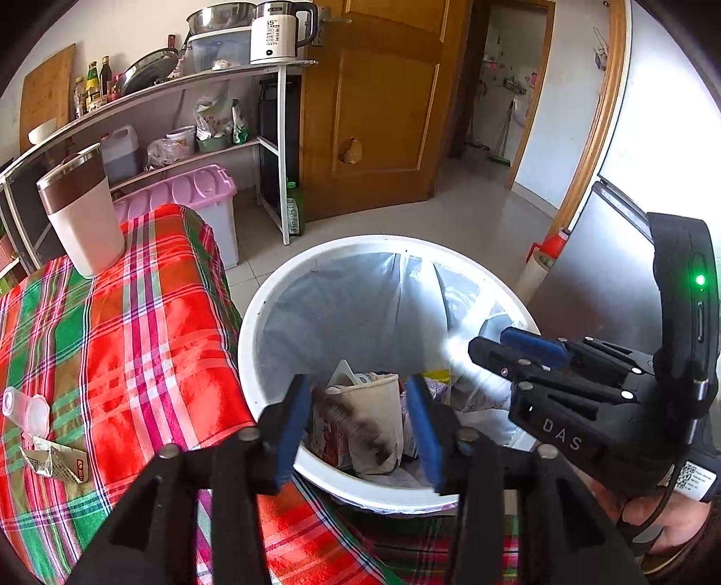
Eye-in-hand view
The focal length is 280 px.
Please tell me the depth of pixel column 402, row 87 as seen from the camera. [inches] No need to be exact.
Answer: 36 inches
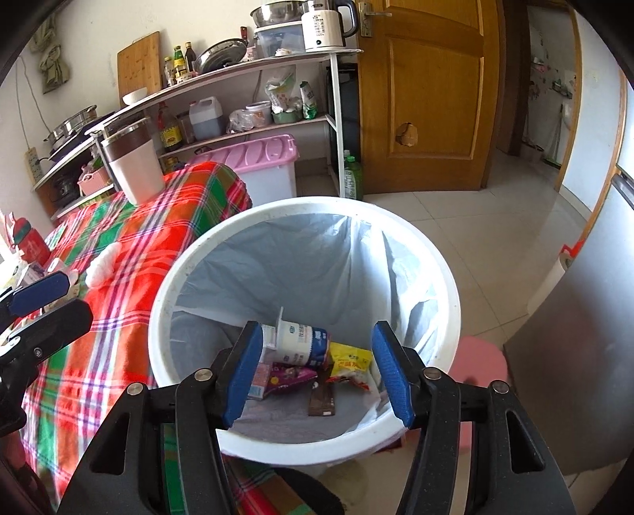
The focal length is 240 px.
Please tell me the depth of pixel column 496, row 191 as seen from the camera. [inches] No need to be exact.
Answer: 47 inches
